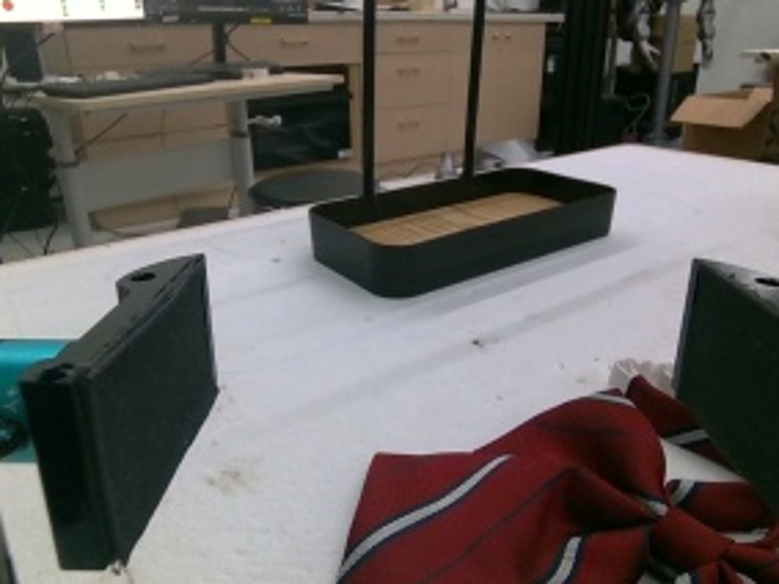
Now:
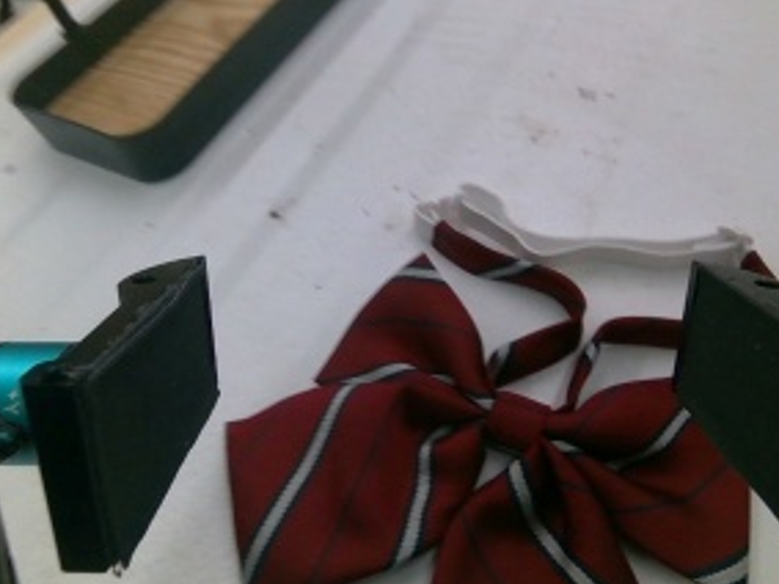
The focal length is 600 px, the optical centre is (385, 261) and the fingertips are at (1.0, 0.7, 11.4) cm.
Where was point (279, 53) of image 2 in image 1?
[517, 253]
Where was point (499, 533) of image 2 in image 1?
out of view
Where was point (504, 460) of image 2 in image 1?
[670, 572]
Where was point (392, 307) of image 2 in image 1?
[573, 416]
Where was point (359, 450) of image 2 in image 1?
[503, 506]
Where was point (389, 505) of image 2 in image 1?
[522, 565]
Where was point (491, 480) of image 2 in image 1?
out of view
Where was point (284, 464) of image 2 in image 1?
[422, 493]
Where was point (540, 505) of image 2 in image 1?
out of view
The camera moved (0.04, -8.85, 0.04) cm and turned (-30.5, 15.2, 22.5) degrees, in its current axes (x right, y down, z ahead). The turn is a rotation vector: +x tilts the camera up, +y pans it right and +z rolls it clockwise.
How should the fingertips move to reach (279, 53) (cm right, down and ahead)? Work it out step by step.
Match in image 1: (517, 253)
Lens distortion: small
With the camera's turn undone = (517, 253) rotated by (30.5, -15.2, -22.5) degrees = (279, -120)
Disparity in y = -120 - 53 = -173 px
Pixels from centre = -120 - 261 = -381 px
Depth = (focal length * move down - pixels from centre * move ahead) / disparity = (600 * (-8.85) - (-381) * 0.04) / (-173) = (-5310 - (-15.24)) / (-173) = -5294.76 / (-173) = 30.6 cm
Right of the camera = (x - centre x) * depth / focal length = (279 - 385) * 30.6 / 600 = -5.4 cm
Down from the camera = (y - centre y) * depth / focal length = (53 - 261) * 30.6 / 600 = -10.6 cm
Offset = (right, down, depth) - fingertips = (-5.4, -10.6, 30.6) - (1.0, 0.7, 11.4) = (-6.4, -11.3, 19.2) cm
If I closed now, would that point be between the fingertips? no
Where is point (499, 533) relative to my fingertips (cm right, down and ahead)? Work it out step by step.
Match in image 1: out of view, so can't triangulate
Estimated depth ≈ 16.0 cm
Right of the camera = (x - centre x) * depth / focal length = (499 - 385) * 16.0 / 600 = 3.0 cm
Down from the camera = (y - centre y) * depth / focal length = (533 - 261) * 16.0 / 600 = 7.3 cm
Offset = (right, down, depth) - fingertips = (3.0, 7.3, 16.0) - (1.0, 0.7, 11.4) = (2.0, 6.6, 4.6) cm
If I closed now, would that point be between the fingertips? no
